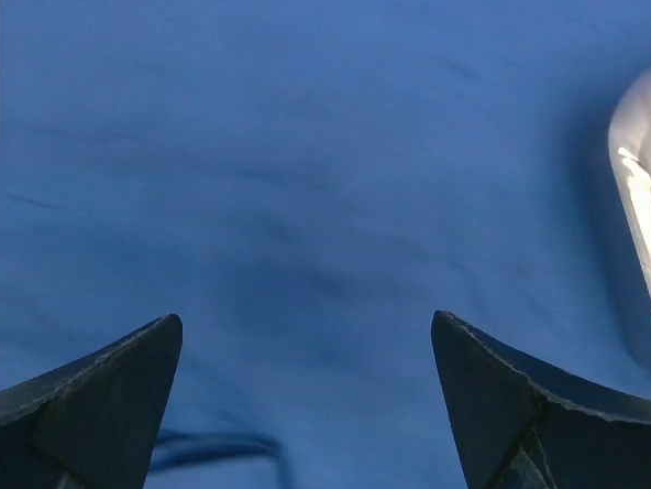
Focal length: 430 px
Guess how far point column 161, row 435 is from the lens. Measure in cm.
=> About 21.5cm.
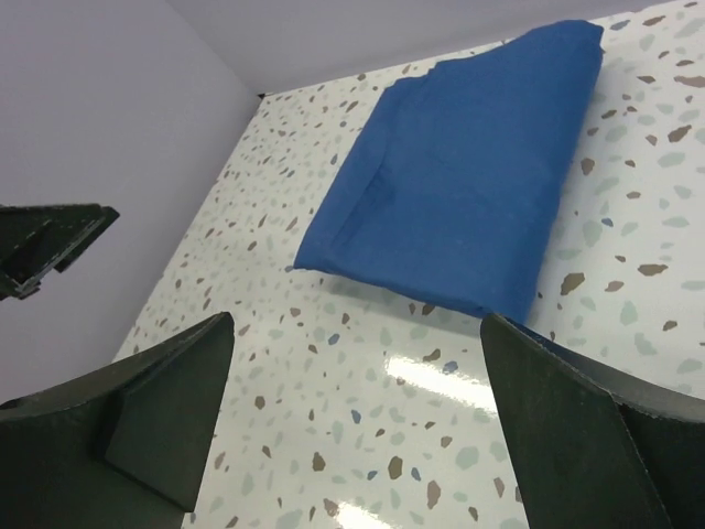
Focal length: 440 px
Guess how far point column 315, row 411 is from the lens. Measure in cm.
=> About 45.1cm.
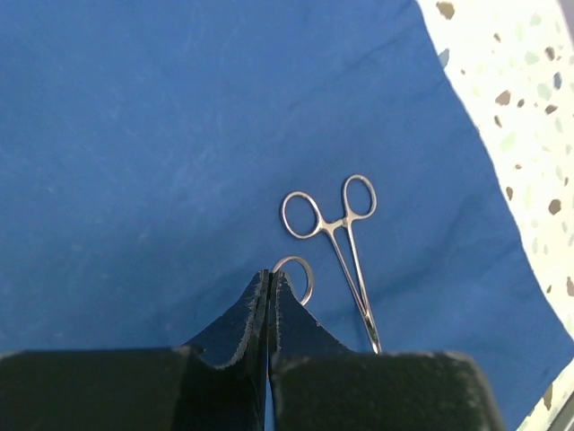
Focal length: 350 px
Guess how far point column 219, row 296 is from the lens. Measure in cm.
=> About 18.5cm.
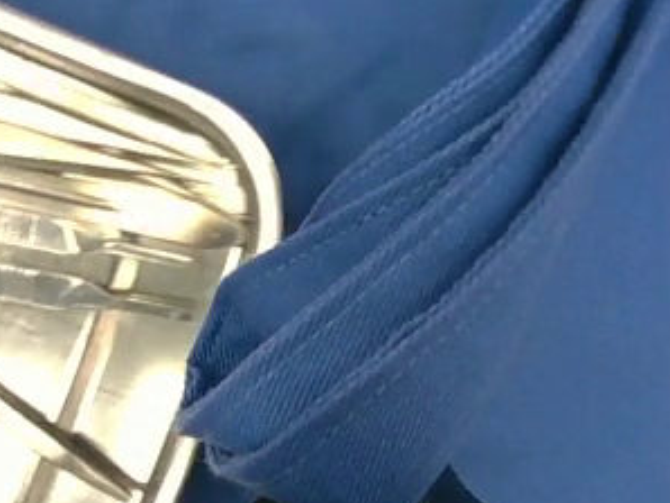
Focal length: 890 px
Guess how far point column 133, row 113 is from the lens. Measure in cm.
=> About 23.4cm.
